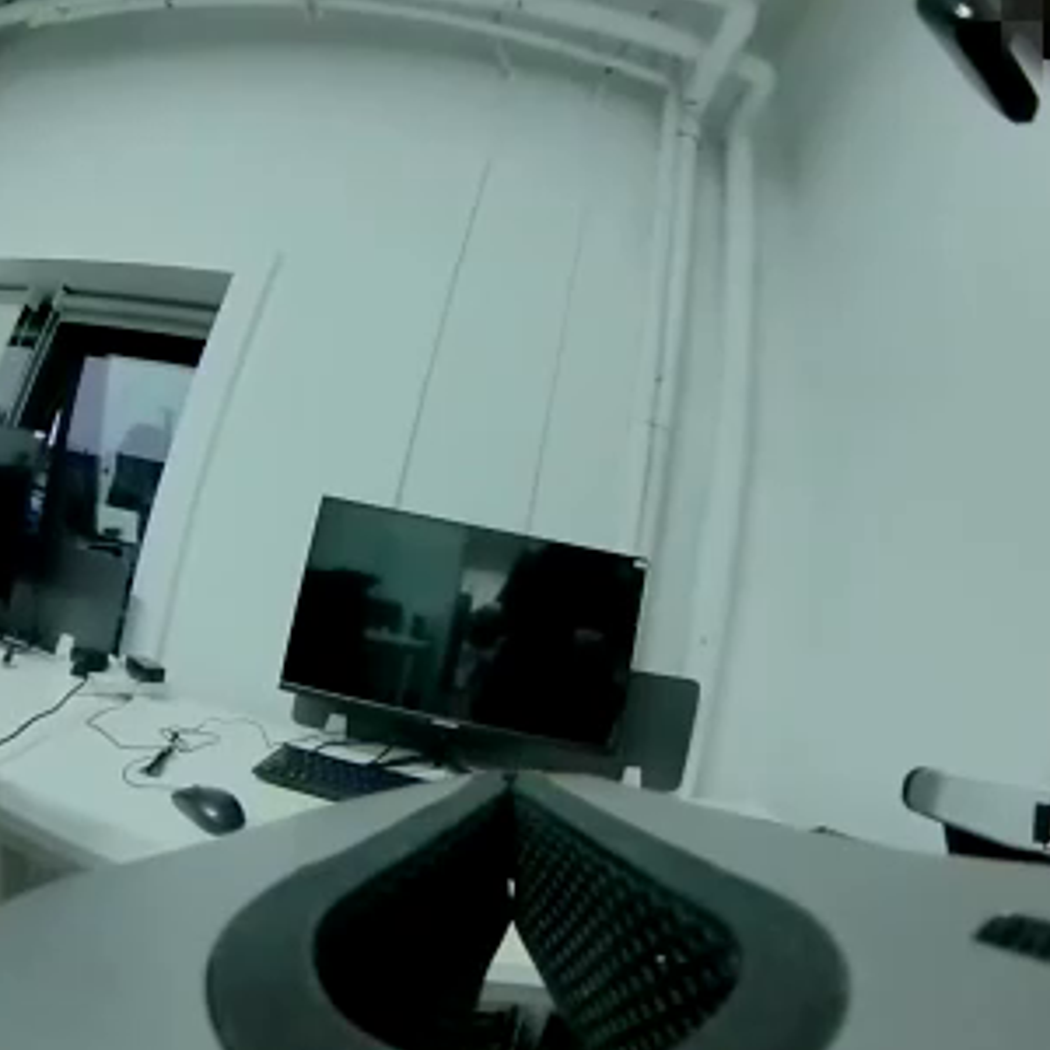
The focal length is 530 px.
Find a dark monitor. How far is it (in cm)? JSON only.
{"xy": [432, 621], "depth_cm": 92.8}
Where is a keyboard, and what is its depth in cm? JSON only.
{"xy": [299, 768], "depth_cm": 75.5}
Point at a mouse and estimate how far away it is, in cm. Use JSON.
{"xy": [208, 806], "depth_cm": 52.8}
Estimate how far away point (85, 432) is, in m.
1.351
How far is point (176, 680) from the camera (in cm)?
106.6
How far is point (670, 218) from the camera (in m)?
1.305
